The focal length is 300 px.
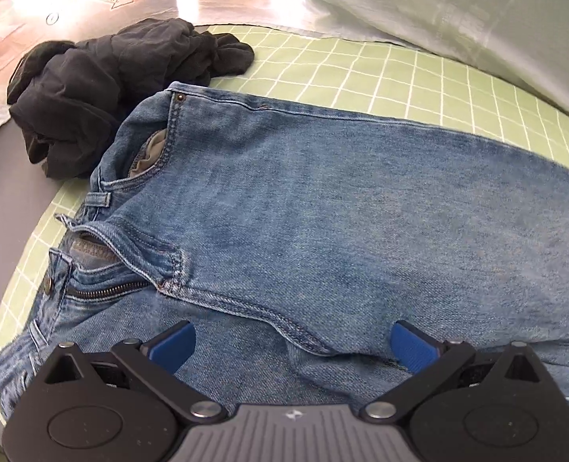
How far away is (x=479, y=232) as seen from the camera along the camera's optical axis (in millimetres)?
183

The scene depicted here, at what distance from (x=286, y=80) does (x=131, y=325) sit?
301mm

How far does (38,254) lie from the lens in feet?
0.79

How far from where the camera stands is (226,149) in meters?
0.23

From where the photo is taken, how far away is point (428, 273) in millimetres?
174

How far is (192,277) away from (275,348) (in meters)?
0.07

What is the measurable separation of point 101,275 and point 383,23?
45.7cm

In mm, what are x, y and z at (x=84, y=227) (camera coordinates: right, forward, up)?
(-151, 185, 4)

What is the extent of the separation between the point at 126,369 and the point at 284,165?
0.607 ft

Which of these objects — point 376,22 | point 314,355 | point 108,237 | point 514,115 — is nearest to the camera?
point 314,355

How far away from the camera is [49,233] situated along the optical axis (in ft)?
0.82

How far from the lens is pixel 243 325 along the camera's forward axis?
0.531 feet

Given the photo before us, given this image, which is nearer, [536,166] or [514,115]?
[536,166]

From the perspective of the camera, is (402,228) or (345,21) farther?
(345,21)

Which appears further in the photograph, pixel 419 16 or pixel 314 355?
pixel 419 16

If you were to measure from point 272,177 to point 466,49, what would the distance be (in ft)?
1.19

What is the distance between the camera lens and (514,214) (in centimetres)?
18.5

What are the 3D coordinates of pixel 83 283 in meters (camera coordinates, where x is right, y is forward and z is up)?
(-0.151, 0.180, -0.038)

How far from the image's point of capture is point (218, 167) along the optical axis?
226 mm

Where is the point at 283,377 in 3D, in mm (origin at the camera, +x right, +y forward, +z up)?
(-1, 147, -80)

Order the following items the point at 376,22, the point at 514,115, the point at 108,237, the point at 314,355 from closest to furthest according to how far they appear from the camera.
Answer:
the point at 314,355
the point at 108,237
the point at 514,115
the point at 376,22

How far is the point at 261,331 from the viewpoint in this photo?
0.524ft

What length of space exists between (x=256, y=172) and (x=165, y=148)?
79mm
